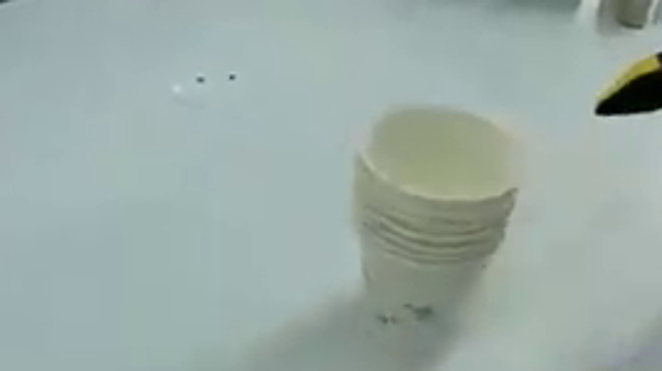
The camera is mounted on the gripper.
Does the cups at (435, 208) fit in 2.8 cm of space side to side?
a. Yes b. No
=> b
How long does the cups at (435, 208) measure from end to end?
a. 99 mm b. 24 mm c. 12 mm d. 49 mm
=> a
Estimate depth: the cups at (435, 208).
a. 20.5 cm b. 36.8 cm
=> a
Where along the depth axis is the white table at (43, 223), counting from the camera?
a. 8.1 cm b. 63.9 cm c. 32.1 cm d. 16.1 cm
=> c
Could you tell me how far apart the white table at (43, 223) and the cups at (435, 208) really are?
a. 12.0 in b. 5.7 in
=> a
